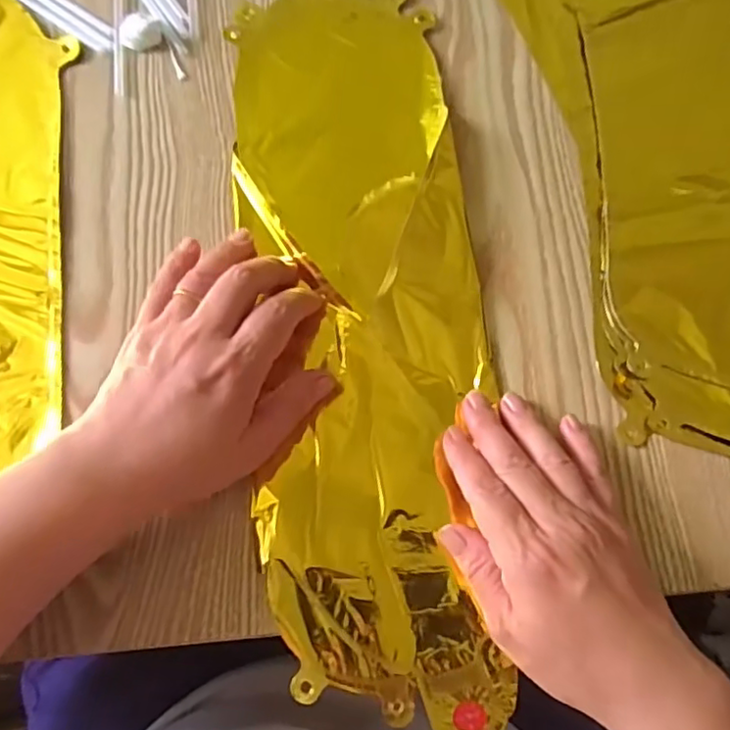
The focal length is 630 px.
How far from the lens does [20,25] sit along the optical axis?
15.94 inches

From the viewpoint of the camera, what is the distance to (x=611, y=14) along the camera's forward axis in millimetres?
408

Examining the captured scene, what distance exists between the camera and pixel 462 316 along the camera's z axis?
1.132 feet

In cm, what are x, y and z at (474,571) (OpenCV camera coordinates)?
(5.3, 9.9, 28.4)

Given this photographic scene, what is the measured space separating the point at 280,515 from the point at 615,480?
0.177 meters

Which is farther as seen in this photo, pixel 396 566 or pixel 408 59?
pixel 408 59

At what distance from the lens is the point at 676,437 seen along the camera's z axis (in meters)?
0.329

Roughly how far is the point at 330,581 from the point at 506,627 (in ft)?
0.289

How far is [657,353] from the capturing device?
1.117 feet

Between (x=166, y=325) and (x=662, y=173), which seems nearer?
(x=166, y=325)

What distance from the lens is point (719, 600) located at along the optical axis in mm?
1056

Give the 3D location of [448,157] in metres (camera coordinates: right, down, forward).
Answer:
(0.048, -0.113, 0.366)

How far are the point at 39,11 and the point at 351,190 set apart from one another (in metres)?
0.221

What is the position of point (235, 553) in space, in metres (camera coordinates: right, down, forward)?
(-0.065, 0.099, 0.312)

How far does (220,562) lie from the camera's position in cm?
31.1

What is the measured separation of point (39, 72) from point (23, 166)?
2.44 inches

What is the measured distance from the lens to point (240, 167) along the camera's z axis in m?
0.377

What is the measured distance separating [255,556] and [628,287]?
0.822ft

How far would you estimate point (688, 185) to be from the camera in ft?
1.232

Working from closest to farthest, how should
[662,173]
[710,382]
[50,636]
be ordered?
1. [50,636]
2. [710,382]
3. [662,173]

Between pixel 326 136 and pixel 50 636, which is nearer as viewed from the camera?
pixel 50 636

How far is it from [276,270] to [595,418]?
187 mm

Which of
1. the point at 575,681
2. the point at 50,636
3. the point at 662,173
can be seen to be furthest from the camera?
the point at 662,173
